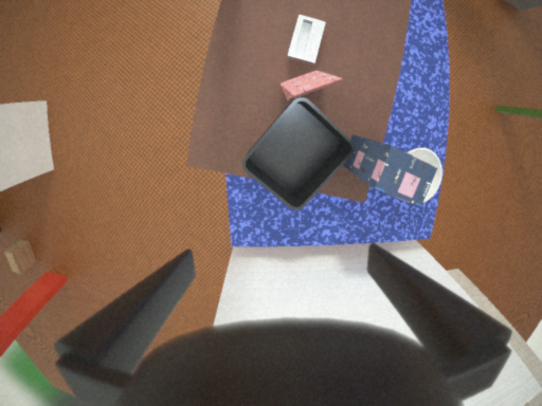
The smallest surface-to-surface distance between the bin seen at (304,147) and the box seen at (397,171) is 1.5 cm.
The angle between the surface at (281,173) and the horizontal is 0 deg.
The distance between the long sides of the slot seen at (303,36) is 2.0 cm.
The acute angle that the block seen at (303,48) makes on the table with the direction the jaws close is 74 deg.
